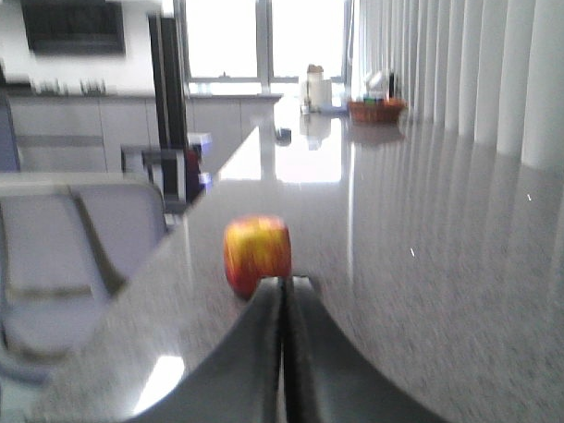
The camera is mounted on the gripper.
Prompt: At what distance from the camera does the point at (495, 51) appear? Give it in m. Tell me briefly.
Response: Roughly 1.183 metres.

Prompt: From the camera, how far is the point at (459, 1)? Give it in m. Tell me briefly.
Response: Depth: 1.437 metres.

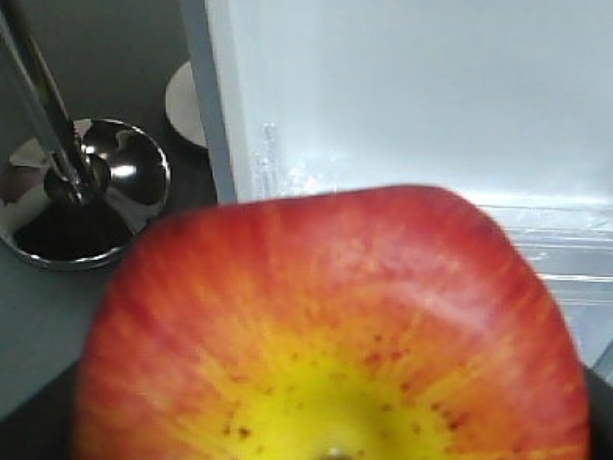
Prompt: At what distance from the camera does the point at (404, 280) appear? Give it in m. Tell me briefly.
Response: Roughly 0.089 metres.

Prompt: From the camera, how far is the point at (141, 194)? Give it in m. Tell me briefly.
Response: Depth: 1.361 metres.

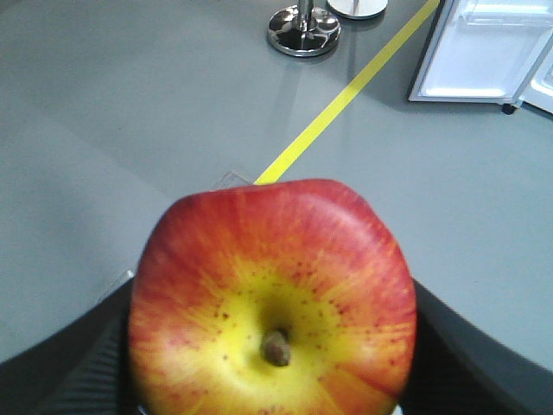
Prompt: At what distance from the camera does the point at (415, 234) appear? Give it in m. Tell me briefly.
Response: Roughly 1.298 metres.

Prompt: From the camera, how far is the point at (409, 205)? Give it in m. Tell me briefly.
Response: Depth: 1.358 metres.

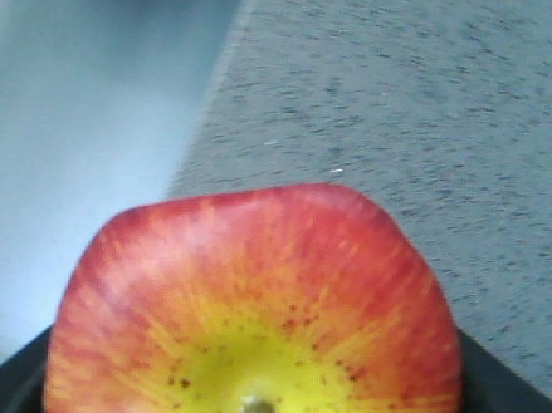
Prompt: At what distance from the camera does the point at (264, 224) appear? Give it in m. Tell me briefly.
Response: Roughly 0.092 metres.

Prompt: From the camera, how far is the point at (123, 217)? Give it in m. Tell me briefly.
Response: Depth: 0.099 metres.

